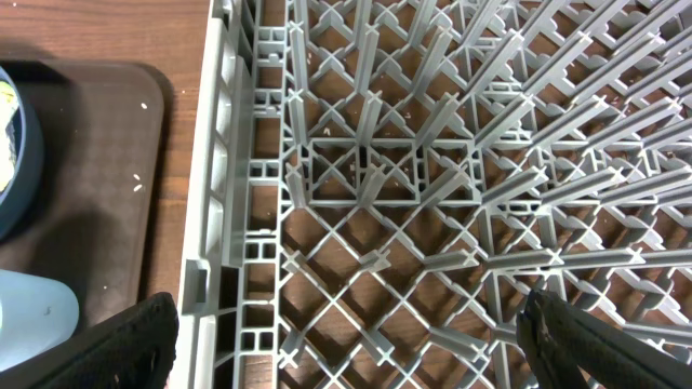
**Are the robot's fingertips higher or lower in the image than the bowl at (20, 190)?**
lower

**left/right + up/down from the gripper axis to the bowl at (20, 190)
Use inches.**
left: 9.3 in, down: 1.3 in

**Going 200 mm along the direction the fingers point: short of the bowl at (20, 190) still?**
no

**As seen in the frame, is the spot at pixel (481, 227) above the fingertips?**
yes

